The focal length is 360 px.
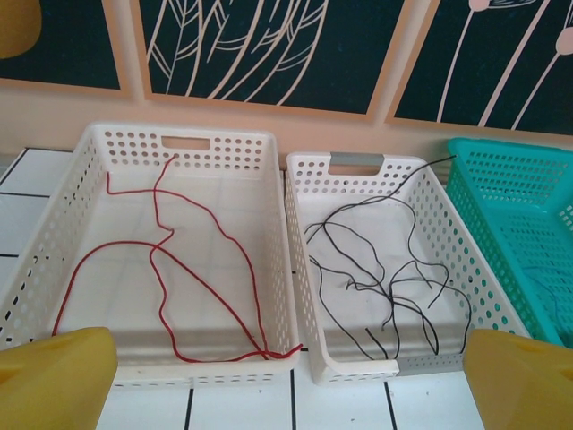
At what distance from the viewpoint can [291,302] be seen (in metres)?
0.33

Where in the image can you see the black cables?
[386, 287]

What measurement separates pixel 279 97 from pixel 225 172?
13.8 centimetres

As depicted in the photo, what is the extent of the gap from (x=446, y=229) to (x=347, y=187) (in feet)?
0.49

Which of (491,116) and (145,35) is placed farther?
(491,116)

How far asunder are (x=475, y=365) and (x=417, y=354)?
0.34m

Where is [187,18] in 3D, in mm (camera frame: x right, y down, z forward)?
(-116, -237, 419)

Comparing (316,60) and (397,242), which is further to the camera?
(397,242)

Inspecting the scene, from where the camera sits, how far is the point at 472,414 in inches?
14.29

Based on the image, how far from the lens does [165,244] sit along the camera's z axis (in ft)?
1.48

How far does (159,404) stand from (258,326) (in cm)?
12.1

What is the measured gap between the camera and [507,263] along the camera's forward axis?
37.2cm

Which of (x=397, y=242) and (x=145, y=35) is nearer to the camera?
(x=145, y=35)

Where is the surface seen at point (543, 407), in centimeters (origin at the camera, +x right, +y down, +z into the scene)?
(5.0, 3.7, 6.8)

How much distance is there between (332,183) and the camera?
0.53 metres

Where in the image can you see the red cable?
[197,276]

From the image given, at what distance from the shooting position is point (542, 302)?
0.47m

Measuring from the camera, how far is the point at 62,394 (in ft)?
0.24

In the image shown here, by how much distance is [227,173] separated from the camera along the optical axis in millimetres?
542
